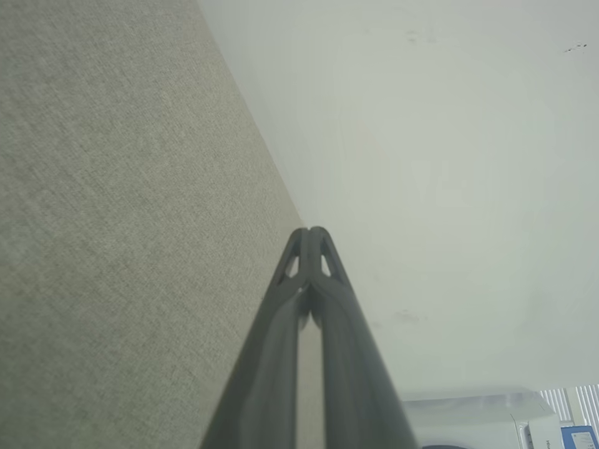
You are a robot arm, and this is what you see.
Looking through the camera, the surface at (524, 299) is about 79.4 cm away.
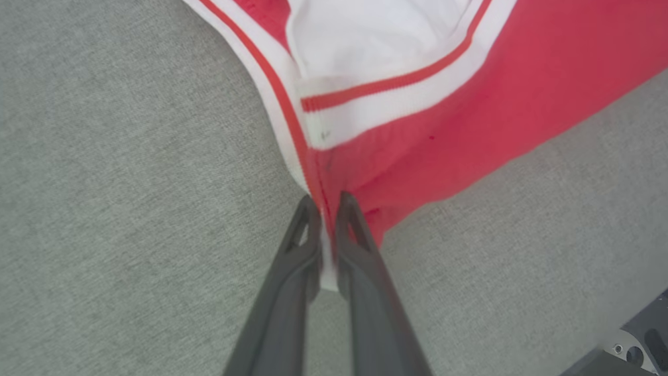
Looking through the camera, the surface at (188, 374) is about 15.4 cm away.
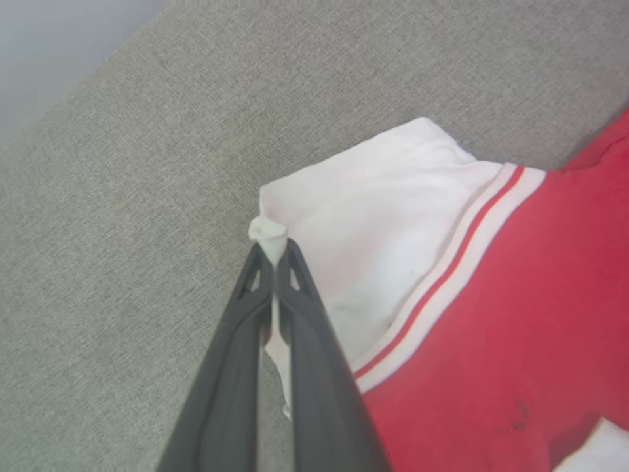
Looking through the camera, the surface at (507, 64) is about 18.0 cm away.
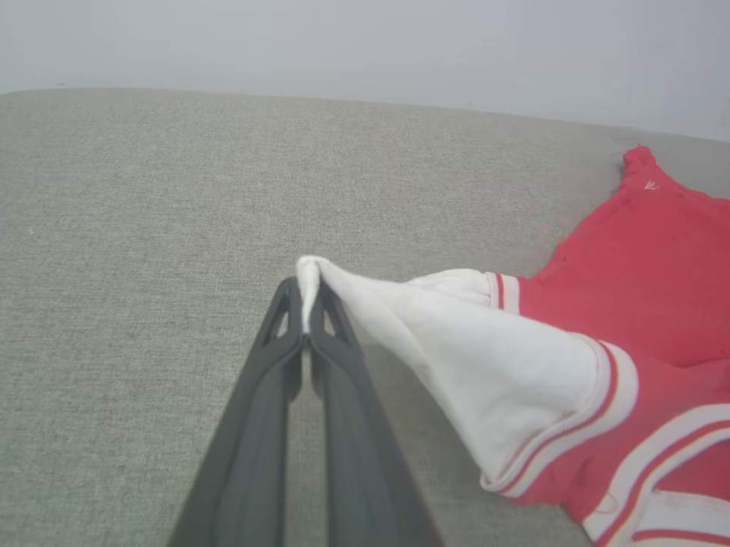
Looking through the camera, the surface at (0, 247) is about 19.2 cm away.
